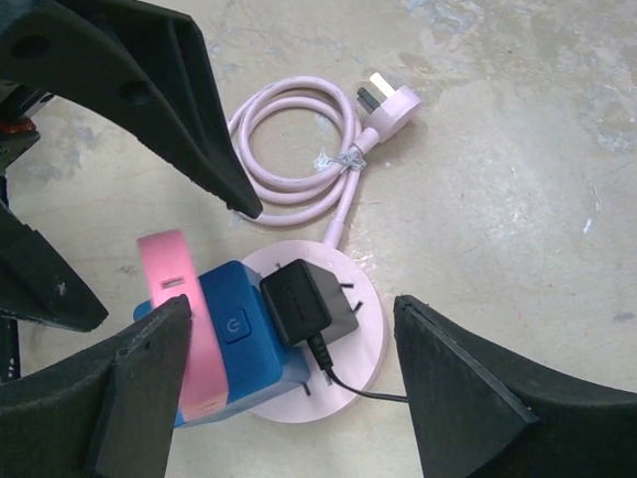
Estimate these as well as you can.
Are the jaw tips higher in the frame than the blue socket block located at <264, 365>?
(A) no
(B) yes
B
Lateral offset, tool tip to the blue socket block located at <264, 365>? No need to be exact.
1 centimetre to the left
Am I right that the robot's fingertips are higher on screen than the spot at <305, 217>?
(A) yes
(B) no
B
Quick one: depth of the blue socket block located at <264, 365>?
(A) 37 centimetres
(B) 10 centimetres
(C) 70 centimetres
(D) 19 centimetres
D
